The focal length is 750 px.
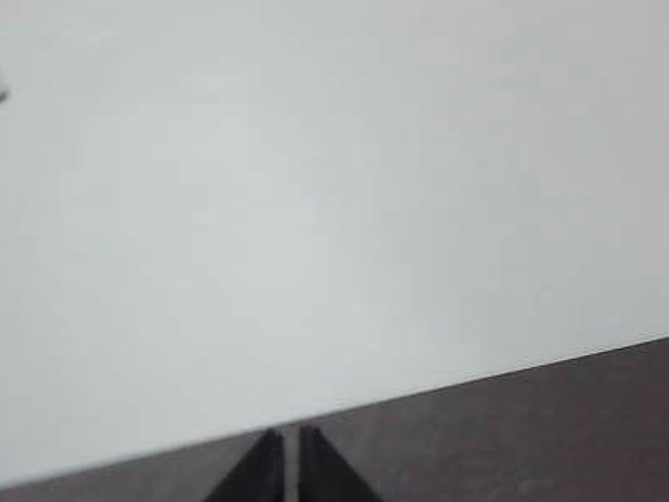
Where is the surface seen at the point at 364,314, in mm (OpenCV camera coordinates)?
(33, 69, 818)

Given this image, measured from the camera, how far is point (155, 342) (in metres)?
0.881

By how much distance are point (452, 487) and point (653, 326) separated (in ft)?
0.867

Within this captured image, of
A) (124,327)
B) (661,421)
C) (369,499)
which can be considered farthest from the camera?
(124,327)

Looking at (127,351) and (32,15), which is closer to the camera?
(32,15)

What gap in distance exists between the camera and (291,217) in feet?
2.616

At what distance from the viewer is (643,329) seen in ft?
2.466

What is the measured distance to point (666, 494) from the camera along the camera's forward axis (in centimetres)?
54.9

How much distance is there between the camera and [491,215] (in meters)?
0.751

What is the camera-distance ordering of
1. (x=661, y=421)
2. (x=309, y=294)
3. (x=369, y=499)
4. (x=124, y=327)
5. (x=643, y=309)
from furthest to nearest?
(x=124, y=327) → (x=309, y=294) → (x=643, y=309) → (x=661, y=421) → (x=369, y=499)

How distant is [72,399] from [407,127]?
0.537m

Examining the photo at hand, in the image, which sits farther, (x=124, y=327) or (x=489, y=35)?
(x=124, y=327)

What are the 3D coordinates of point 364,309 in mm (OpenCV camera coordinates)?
(32, 64, 817)

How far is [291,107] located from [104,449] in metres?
0.505

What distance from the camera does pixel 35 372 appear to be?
3.020ft

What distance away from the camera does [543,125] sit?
713 mm

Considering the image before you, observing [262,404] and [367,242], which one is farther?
[262,404]

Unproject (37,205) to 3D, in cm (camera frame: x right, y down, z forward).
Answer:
(-34.1, -5.2, 84.9)

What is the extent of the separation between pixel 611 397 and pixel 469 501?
0.169m

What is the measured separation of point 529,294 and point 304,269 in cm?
23.3

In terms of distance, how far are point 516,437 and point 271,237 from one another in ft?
1.053

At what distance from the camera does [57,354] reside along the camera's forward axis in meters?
0.908

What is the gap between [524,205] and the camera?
739 millimetres
